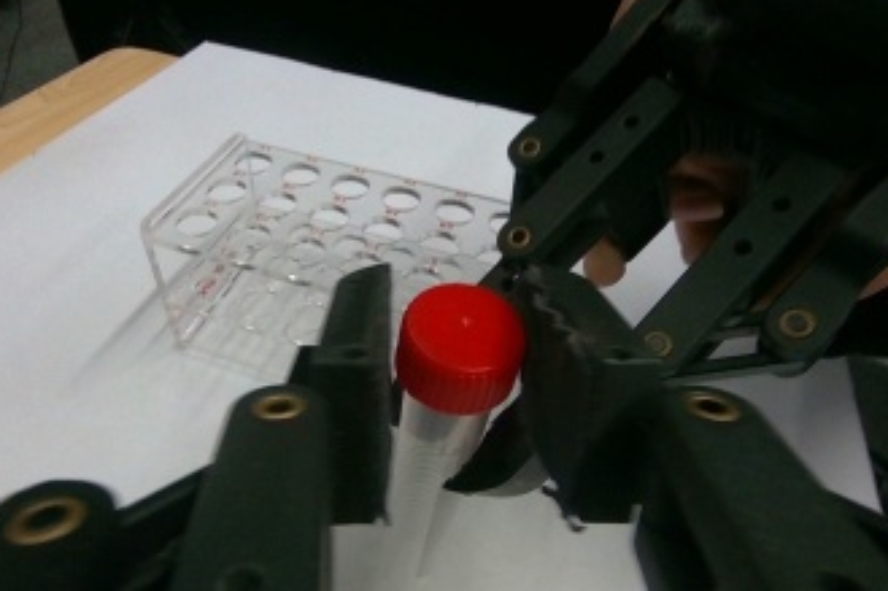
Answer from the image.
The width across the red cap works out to 2 cm.
